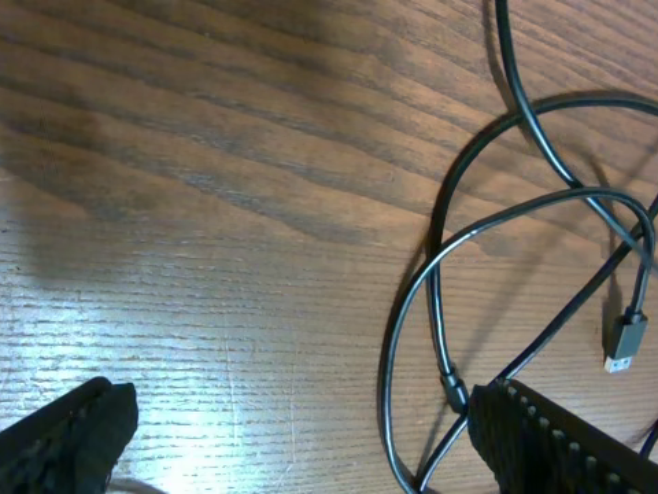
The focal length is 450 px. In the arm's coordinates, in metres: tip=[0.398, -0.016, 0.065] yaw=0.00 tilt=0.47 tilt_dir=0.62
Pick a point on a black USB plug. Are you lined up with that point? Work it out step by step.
Black USB plug: at (624, 338)
Going straight down, the gripper lands at: (226, 304)
Error right in the image ~ 0.218 m
Error up in the image ~ -0.042 m
Image right, in the arm's axes = (cos(yaw), sin(yaw)) = (cos(0.00), sin(0.00)) = (1.000, 0.000)
Image up, in the arm's axes = (-sin(yaw), cos(yaw)) = (0.000, 1.000)
Move = error right * image right + error up * image up = 0.218 * (1.000, 0.000) + (-0.042) * (0.000, 1.000) = (0.218, -0.042) m
Target = tip + move = (0.398, -0.016) + (0.218, -0.042) = (0.616, -0.058) m
Length of the move = sqrt(0.218**2 + (-0.042)**2) = 0.222 m
Lined up (within 0.02 m)? 0.222 >= 0.02, so no
